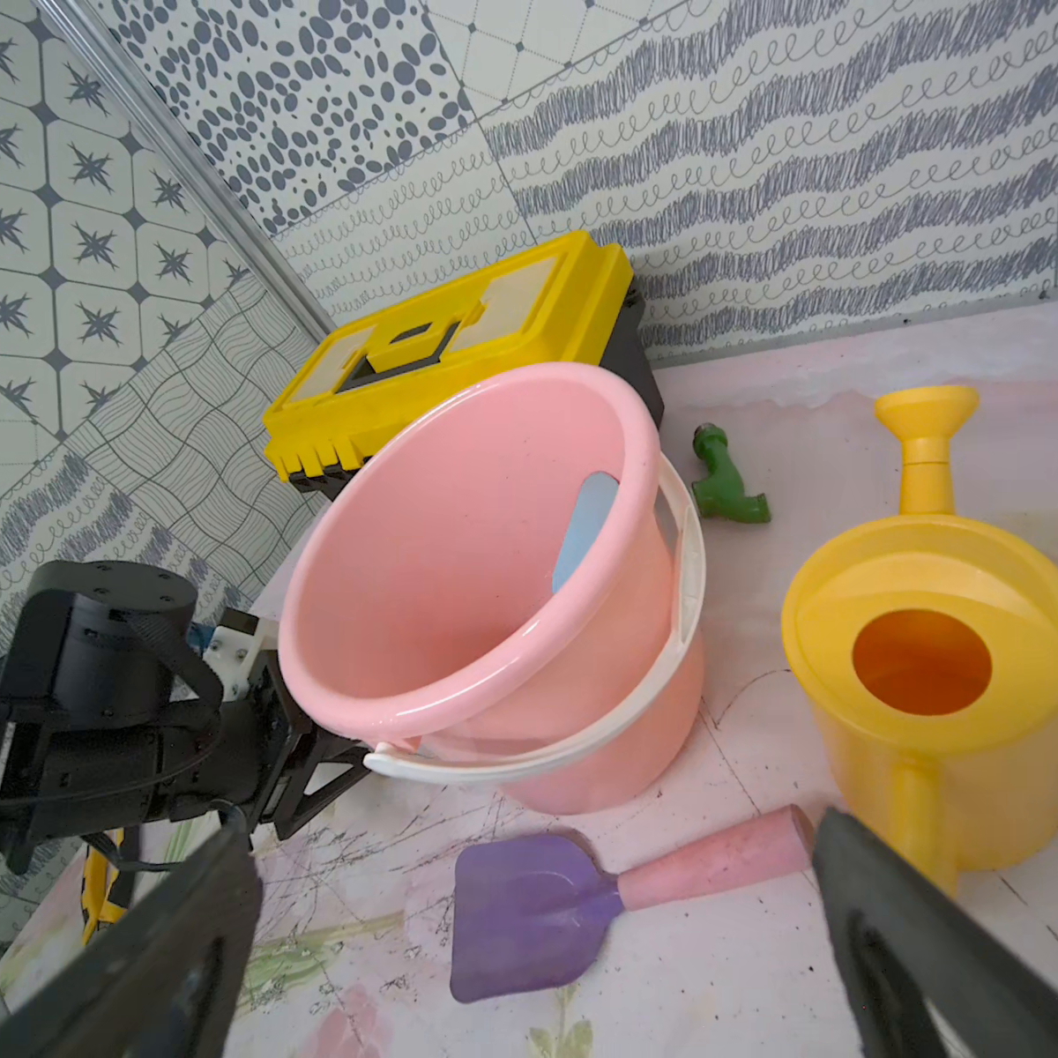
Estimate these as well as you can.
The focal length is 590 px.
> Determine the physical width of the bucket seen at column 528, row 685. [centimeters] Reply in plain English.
Width-wise, the bucket seen at column 528, row 685 comes in at 22.4 cm.
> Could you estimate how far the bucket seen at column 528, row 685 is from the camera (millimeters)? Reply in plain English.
The range from the camera to the bucket seen at column 528, row 685 is 240 mm.
